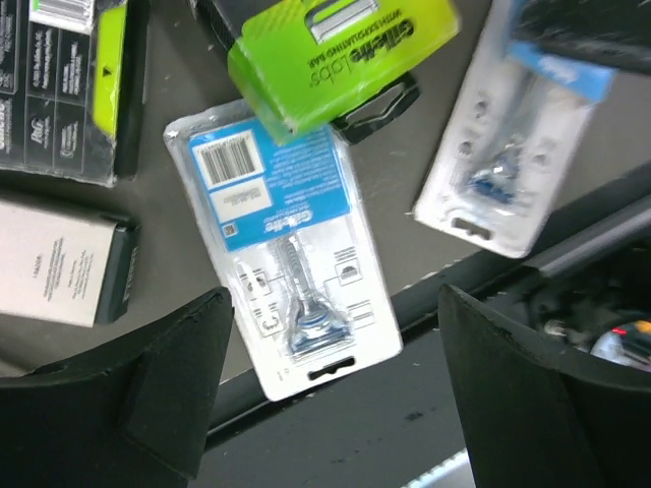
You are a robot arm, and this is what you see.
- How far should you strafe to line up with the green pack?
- Left by 0.5 inches.
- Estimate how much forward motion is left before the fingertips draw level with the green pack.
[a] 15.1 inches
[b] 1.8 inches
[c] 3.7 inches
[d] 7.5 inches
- c
